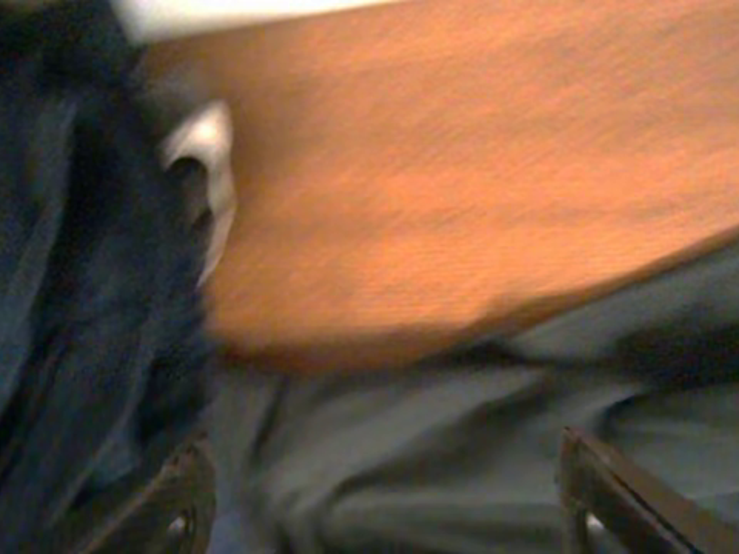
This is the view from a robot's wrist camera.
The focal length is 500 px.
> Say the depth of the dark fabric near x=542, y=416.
203 mm.
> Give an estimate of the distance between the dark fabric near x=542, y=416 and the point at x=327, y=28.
198 mm.
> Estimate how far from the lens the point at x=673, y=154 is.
199 mm.
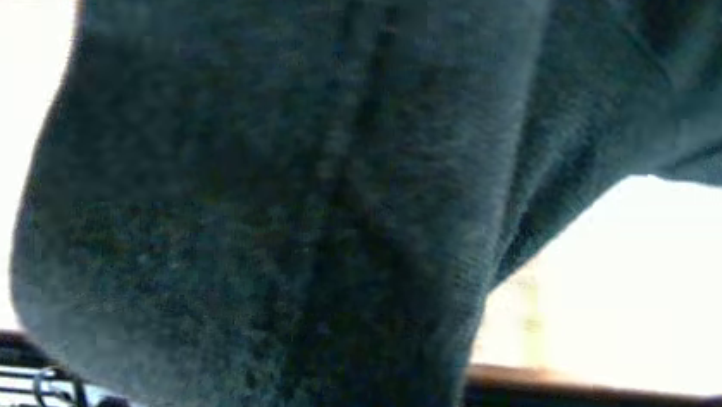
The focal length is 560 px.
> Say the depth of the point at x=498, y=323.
337 mm.
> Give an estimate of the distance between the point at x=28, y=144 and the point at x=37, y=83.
40 mm.
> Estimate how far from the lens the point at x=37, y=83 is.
265 mm.
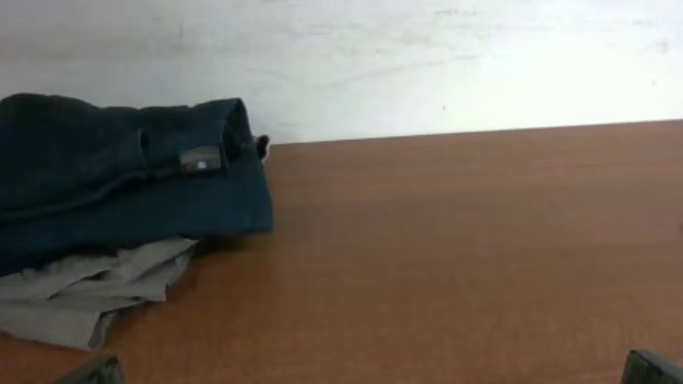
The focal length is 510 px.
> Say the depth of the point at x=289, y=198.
510 mm.
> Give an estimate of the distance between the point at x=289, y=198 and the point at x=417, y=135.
202 mm.
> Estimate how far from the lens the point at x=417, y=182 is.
520 mm.
